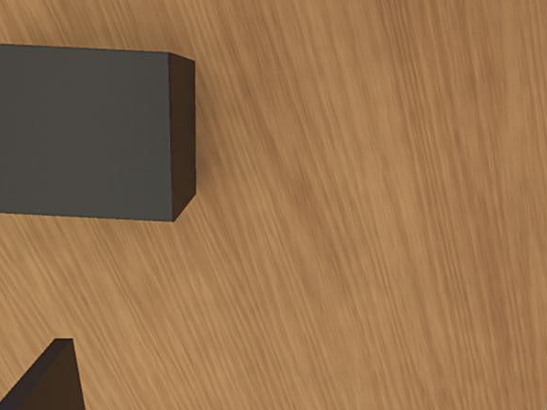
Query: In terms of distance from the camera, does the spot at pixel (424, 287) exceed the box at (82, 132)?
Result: yes
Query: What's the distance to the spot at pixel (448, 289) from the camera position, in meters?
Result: 0.249 m
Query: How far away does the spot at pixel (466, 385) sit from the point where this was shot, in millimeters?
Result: 269 mm
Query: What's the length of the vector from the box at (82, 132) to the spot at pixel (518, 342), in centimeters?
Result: 28.7 cm
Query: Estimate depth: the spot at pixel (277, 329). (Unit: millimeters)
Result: 258 mm
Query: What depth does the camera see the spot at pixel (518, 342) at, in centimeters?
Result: 25.9 cm
